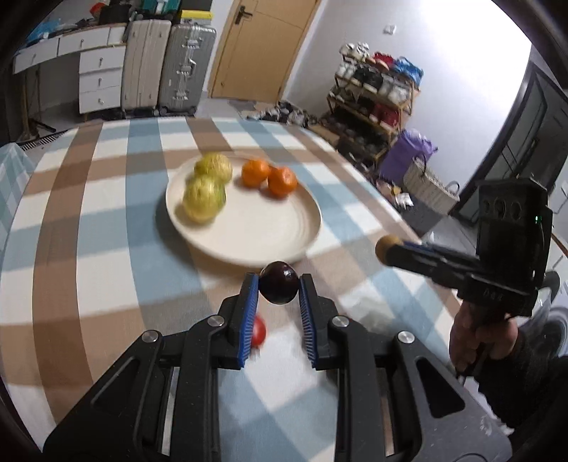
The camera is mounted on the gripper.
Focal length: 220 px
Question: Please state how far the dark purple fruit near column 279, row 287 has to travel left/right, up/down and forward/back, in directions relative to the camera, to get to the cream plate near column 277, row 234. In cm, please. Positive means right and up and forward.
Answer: (-0.2, 2.0, 15.8)

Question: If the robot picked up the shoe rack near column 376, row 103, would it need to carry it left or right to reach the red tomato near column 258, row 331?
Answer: left

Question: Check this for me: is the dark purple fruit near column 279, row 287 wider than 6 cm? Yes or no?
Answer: no

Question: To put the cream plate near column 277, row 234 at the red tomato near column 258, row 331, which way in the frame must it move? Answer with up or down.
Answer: down

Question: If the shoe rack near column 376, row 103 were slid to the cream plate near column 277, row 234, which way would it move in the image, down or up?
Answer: down

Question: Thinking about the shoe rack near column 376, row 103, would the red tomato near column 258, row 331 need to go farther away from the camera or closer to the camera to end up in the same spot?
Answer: farther

